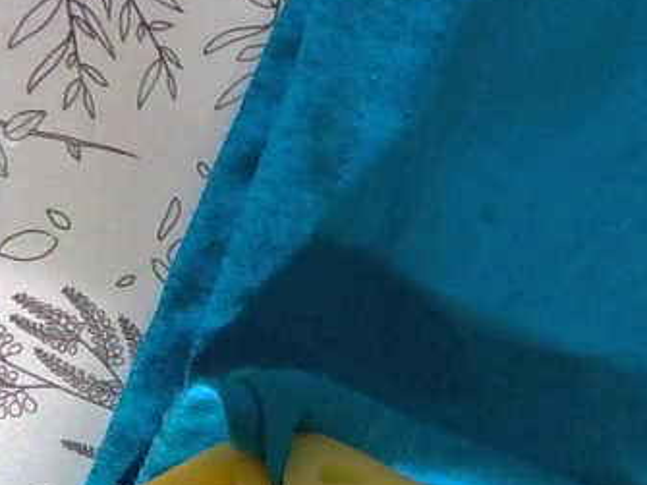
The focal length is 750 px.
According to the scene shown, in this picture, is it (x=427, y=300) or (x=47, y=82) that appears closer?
(x=47, y=82)

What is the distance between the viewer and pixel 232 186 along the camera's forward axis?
113mm

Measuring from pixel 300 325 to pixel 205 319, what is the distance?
0.050ft

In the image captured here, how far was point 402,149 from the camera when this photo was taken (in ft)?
0.378

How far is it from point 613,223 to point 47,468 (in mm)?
101

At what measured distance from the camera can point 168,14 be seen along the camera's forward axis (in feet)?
0.339

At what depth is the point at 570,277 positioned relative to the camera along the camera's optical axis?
12.9 centimetres

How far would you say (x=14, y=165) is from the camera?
0.346ft

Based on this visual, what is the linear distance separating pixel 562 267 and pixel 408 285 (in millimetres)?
27

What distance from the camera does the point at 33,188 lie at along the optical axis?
10.7cm

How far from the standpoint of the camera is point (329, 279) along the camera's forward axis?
0.392 feet

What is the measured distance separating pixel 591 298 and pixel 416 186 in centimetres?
3.8

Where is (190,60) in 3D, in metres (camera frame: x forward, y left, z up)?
(0.106, 0.019, 0.026)

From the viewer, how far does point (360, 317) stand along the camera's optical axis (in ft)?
0.405

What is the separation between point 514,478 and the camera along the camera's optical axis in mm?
136

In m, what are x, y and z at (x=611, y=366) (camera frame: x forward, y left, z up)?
(0.137, -0.050, -0.022)

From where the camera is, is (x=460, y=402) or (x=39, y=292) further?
(x=460, y=402)

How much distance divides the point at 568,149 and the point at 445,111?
0.022 metres

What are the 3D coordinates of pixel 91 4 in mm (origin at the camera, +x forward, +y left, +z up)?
(101, 32, 33)

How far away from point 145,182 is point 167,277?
16 millimetres
